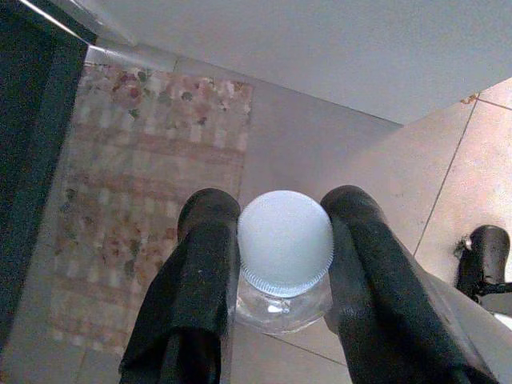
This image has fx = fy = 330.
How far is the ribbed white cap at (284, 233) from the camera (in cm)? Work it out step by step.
Real span ≈ 2.9 cm
Opposite edges: (282, 191), (288, 297)
Span in the image = √((288 - 282)² + (297 - 191)²) = 106 px
Distance = focal length · real span / span in the image = 330 · 2.9 / 106 = 9.0 cm
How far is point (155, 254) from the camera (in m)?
0.72
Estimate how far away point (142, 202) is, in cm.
71.2
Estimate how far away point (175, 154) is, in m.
0.70
